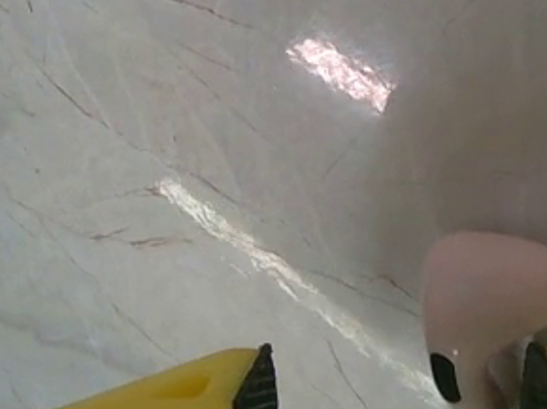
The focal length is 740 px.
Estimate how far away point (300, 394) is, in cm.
11.4
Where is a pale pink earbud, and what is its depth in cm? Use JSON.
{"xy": [497, 289], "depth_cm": 8.5}
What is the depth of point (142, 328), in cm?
12.5
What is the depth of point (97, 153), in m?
0.114
